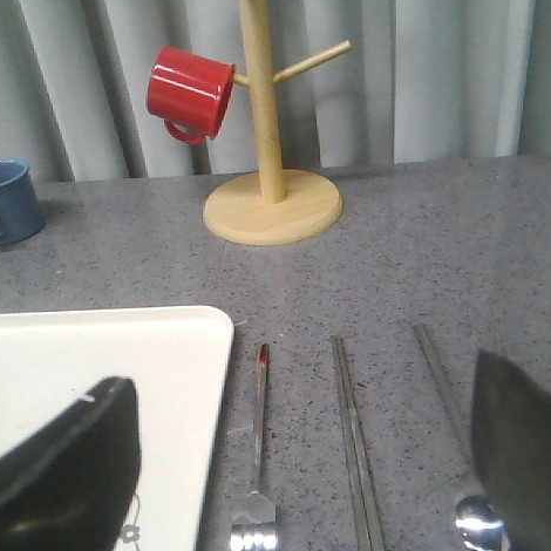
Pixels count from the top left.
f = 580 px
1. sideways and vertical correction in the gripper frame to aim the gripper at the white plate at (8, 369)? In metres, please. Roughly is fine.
The sideways and vertical offset from the gripper's axis to the white plate at (8, 369) is 0.22 m to the left and 0.16 m down.
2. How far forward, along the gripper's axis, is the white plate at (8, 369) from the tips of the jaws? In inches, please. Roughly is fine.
It's 11 in.
